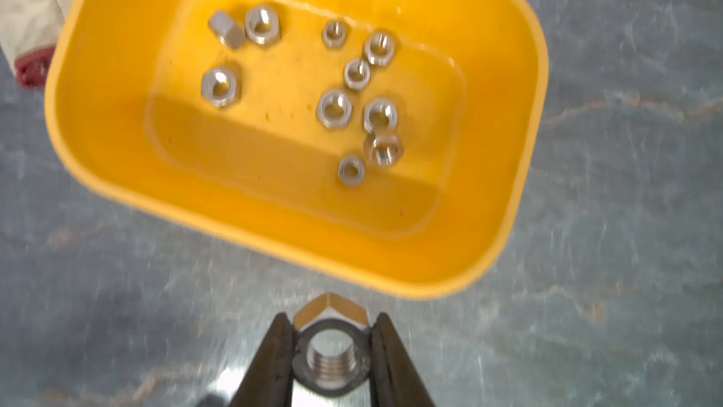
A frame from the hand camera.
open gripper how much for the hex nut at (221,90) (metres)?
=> Around 0.026 metres across.
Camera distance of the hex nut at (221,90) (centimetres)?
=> 21.0 centimetres or so.
